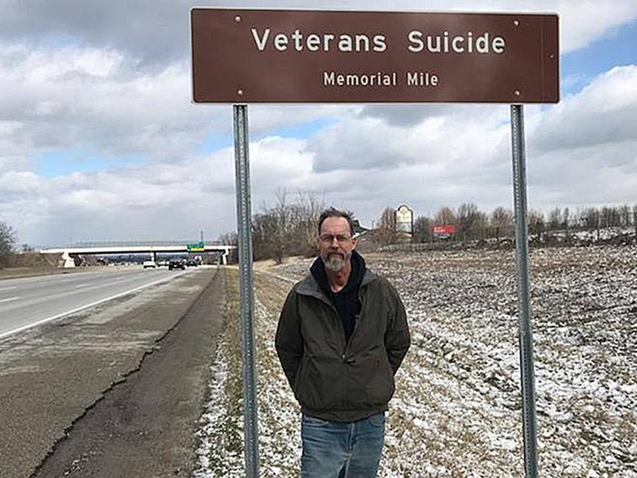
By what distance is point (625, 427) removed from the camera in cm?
634

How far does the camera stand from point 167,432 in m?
6.35

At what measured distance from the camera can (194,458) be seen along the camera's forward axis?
5.53m

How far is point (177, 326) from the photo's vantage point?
1594cm

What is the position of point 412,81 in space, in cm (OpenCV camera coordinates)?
(47, -78, 342)

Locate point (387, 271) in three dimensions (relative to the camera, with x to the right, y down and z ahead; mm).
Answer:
(3692, 1737, 36803)

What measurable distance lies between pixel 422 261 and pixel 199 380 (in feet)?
110

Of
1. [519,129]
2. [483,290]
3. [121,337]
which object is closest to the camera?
[519,129]

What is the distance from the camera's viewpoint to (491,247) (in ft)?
142

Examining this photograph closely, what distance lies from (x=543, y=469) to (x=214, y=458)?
2535 mm

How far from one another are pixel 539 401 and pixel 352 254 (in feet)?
17.1

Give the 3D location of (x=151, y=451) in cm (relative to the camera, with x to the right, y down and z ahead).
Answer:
(-141, 180, 576)

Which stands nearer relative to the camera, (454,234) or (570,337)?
(570,337)

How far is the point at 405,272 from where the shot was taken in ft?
112

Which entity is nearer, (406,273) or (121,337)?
(121,337)

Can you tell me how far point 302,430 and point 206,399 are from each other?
4.91 m

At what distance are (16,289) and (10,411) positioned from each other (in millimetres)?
27809

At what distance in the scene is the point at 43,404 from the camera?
7548mm

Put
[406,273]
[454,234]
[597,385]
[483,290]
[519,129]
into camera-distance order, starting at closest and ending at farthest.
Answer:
[519,129]
[597,385]
[483,290]
[406,273]
[454,234]

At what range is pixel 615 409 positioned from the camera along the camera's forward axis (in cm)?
707

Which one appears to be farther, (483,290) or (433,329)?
(483,290)

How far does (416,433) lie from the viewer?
5.99m

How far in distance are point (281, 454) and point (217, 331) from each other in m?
9.84
